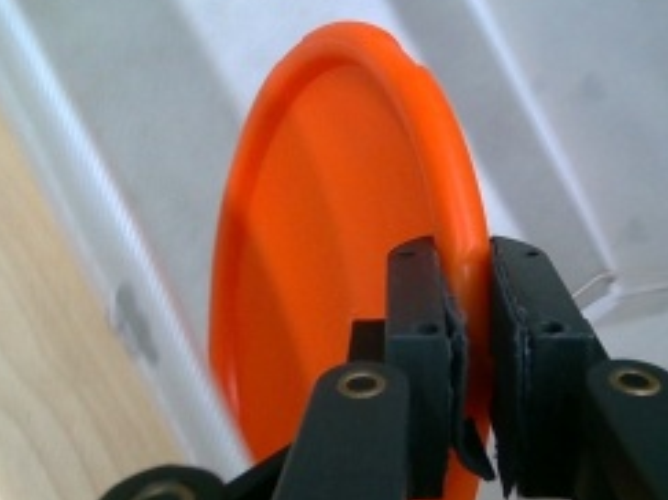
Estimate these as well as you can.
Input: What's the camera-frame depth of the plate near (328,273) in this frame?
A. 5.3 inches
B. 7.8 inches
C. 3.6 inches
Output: B
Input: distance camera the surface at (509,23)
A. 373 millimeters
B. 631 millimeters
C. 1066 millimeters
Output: A
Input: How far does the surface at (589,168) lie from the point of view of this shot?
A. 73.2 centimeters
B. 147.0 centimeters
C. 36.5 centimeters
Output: C
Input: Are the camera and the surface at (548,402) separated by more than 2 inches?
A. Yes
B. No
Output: A
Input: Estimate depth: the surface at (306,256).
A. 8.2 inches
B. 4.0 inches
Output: A
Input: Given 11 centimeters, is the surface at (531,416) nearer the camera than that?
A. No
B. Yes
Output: B
